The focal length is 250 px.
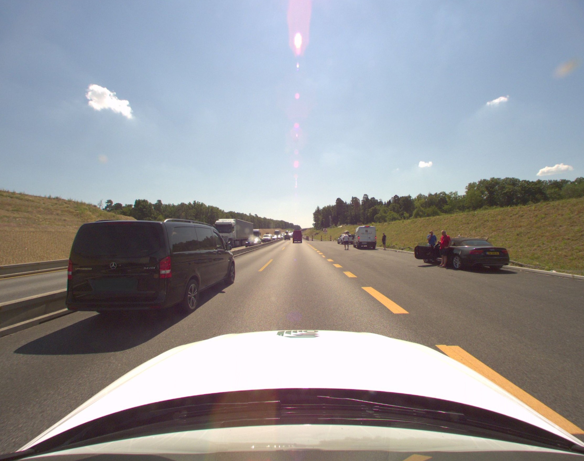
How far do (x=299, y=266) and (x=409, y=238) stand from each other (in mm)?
19199

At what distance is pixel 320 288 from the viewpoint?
7.27 m

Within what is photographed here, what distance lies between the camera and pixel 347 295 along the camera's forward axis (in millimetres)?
6379

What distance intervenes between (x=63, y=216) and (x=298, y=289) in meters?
69.2

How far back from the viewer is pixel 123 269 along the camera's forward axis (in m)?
3.53

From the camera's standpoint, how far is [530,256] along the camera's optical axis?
11736 mm

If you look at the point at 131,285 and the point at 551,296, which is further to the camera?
the point at 551,296

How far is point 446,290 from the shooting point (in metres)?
6.93

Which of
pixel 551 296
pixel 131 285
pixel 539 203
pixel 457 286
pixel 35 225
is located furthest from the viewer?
pixel 35 225

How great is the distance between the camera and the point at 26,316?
4.44 meters

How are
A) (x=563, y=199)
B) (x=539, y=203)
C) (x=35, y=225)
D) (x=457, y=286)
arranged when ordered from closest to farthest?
(x=457, y=286) → (x=563, y=199) → (x=539, y=203) → (x=35, y=225)

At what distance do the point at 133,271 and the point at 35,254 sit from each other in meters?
43.8

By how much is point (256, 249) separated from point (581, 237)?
24.5m

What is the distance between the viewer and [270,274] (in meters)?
10.4

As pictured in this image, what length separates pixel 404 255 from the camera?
19.0 m

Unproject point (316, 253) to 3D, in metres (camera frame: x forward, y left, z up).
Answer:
(21.45, -2.02, -1.96)

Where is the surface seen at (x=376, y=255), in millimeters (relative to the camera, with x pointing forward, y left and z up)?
(19465, -6497, -1892)

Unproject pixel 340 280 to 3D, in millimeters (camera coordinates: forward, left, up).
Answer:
(8706, -1658, -1705)

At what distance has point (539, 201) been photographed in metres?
16.4

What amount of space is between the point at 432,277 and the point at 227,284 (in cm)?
717

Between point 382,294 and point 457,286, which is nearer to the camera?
point 382,294

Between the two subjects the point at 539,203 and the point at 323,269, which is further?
the point at 539,203

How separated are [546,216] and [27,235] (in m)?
57.3
